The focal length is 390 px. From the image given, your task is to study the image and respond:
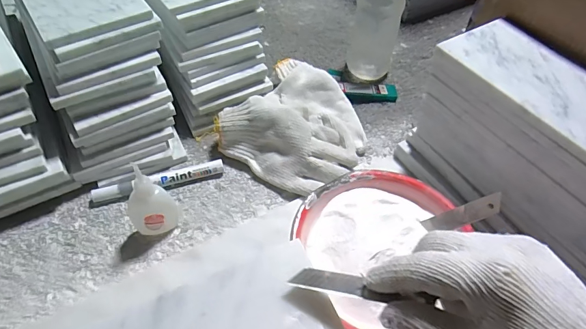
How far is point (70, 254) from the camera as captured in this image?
394 millimetres

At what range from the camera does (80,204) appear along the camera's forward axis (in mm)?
431

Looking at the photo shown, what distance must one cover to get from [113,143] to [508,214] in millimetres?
411

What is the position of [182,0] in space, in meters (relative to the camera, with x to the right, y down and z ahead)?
(-0.120, -0.178, 0.426)

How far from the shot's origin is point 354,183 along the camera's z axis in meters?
0.398

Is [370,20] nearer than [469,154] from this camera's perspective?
No

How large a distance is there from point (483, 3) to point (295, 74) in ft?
0.747

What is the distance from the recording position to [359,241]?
35.4 centimetres

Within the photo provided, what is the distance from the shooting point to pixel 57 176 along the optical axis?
40.6cm

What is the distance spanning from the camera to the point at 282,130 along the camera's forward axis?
43.8cm

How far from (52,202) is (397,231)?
37.2cm

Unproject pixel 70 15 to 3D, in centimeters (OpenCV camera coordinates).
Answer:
(-21.4, -14.4, 37.9)

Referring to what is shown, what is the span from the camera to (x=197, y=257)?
387 millimetres

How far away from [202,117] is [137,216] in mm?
162

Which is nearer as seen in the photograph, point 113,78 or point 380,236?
point 380,236

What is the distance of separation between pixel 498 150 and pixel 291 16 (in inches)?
17.91

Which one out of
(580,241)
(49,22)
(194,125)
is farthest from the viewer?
(194,125)

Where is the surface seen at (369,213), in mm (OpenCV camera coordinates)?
(73, 47, 374)

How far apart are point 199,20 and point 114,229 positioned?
0.244 meters

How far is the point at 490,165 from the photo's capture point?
37.6cm

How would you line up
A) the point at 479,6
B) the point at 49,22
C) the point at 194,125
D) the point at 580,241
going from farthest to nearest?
the point at 194,125, the point at 479,6, the point at 49,22, the point at 580,241

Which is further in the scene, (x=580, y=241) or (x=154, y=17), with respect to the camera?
(x=154, y=17)

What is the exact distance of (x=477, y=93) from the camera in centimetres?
35.7
